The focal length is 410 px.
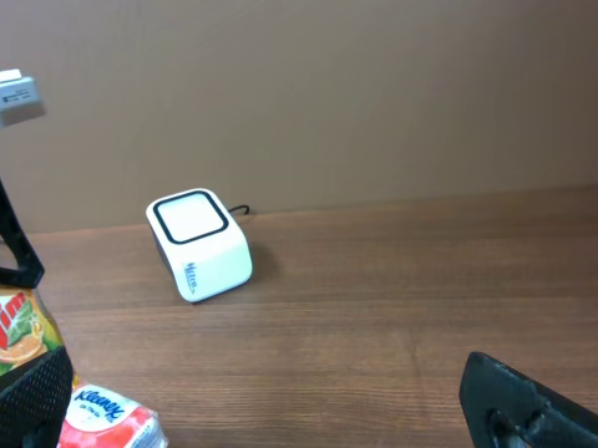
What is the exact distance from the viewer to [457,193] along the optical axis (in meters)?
0.630

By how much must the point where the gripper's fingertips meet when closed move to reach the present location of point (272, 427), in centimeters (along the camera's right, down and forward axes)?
(-1.2, 11.4, 19.8)

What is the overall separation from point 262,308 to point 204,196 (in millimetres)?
163

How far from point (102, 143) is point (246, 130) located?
8.75 inches

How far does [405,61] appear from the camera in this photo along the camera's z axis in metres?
0.542

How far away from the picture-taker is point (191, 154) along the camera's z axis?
1.969ft

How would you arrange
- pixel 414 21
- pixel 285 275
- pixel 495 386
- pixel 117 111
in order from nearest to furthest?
pixel 495 386
pixel 285 275
pixel 414 21
pixel 117 111

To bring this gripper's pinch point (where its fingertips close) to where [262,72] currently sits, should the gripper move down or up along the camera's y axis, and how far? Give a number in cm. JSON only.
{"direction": "up", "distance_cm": 24.1}

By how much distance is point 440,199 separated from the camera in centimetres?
62.8

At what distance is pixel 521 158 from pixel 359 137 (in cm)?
23.4

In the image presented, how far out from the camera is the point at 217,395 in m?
0.323

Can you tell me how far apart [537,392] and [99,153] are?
25.45 inches

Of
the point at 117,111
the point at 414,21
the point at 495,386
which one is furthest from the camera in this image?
the point at 117,111

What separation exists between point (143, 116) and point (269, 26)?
21.9 centimetres

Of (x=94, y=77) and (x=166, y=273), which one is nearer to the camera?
(x=166, y=273)

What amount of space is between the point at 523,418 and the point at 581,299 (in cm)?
39.4

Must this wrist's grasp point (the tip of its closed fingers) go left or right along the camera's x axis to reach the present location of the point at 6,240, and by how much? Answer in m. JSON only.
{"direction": "left", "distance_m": 0.161}

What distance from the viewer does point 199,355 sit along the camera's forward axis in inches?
14.42

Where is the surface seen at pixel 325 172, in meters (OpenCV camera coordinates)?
(0.039, -0.078, 0.613)

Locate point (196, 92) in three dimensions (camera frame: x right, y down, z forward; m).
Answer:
(-0.145, -0.185, 0.559)

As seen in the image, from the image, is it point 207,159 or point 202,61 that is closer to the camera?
point 202,61

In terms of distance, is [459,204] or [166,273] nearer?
[166,273]

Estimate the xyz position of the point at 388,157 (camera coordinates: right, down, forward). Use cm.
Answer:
(12.9, -9.7, 60.2)

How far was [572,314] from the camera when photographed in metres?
0.381

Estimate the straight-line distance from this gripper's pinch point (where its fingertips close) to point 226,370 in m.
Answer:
0.274

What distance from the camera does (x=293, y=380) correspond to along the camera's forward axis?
0.333 metres

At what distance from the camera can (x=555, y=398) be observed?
73 mm
